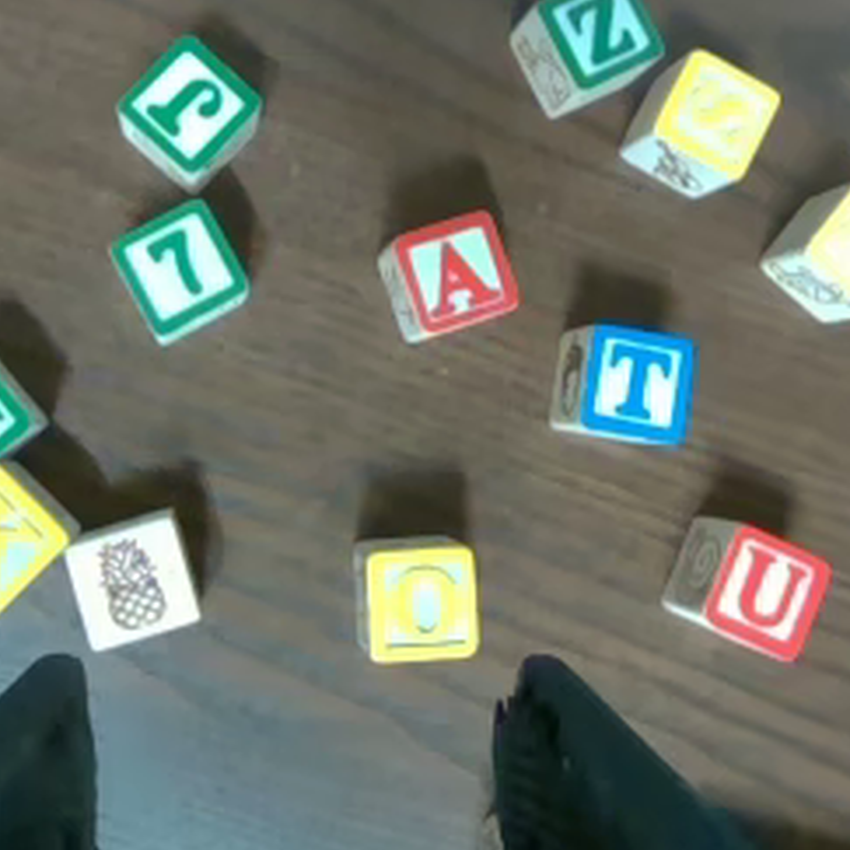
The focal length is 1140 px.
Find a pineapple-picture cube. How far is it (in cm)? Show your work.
Pixel: (134, 603)
Edges: (116, 524), (149, 635)
Apparent size = sqrt((149 - 116)**2 + (635 - 524)**2) = 116 px
Real size ~ 3.1 cm
Distance from the camera = focal length * real size / apparent size = 1140 * 3.1 / 116 = 30.5 cm
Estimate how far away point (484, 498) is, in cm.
34.6
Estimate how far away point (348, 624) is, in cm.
34.0
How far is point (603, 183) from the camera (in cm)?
35.8
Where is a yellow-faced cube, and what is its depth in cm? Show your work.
Pixel: (414, 599)
Edges: (358, 601), (477, 601)
Apparent size = 477 - 358 = 119 px
Real size ~ 3.3 cm
Distance from the camera = focal length * real size / apparent size = 1140 * 3.3 / 119 = 31.6 cm
